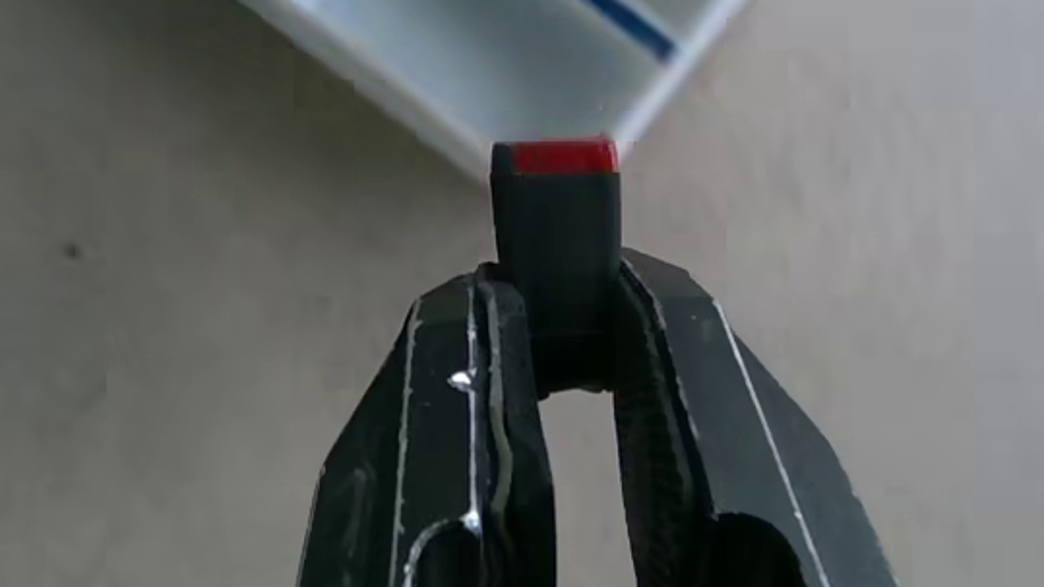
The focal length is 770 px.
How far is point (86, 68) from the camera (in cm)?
14.7
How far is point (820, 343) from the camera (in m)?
0.148
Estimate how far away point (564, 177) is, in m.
0.087
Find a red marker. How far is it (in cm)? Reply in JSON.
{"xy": [554, 225], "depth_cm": 8.7}
